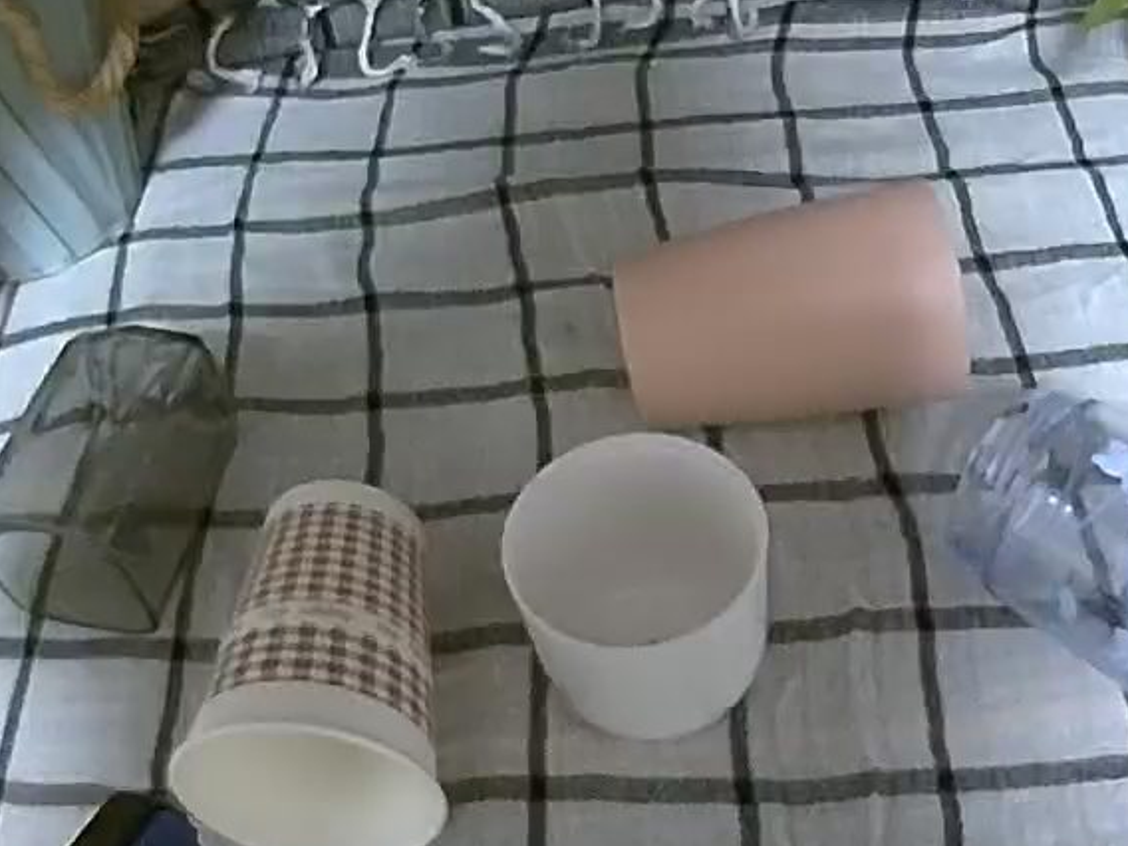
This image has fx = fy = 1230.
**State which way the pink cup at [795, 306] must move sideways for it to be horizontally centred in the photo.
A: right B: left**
B: left

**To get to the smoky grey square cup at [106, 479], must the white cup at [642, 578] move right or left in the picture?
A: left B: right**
A: left

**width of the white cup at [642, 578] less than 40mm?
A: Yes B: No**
B: No

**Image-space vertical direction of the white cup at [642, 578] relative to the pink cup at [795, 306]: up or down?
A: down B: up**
A: down

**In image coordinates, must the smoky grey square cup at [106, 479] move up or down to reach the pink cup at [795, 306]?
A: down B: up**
B: up

